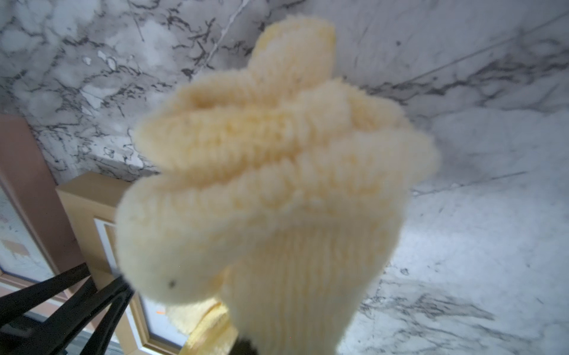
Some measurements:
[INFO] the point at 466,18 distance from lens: 0.063 metres
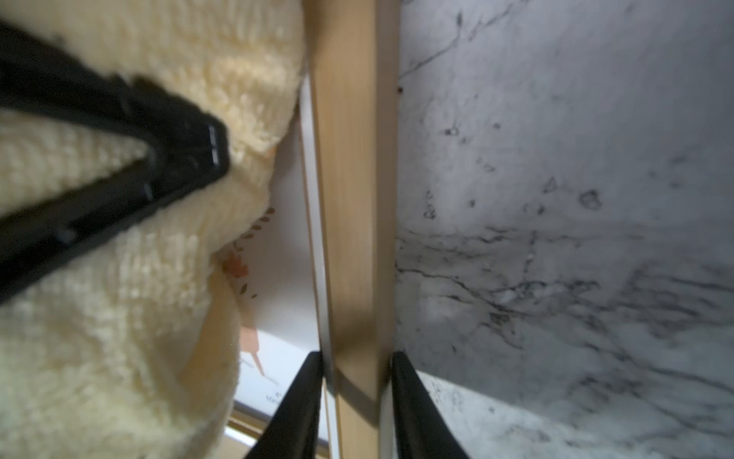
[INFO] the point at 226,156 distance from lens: 0.063 metres
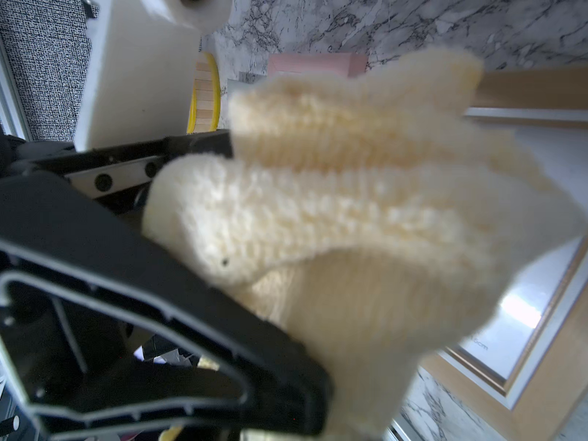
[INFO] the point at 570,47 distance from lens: 0.130 metres
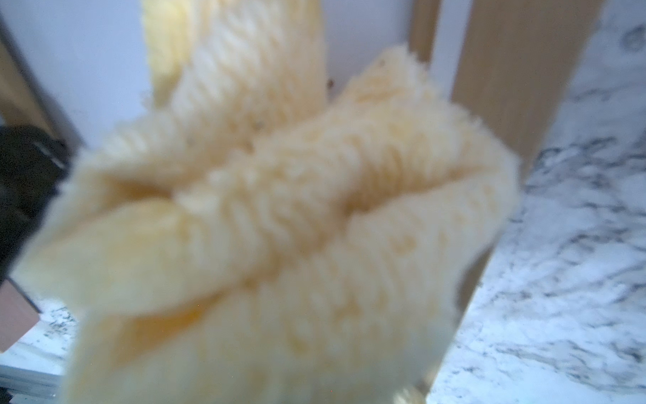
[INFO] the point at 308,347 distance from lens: 0.053 metres
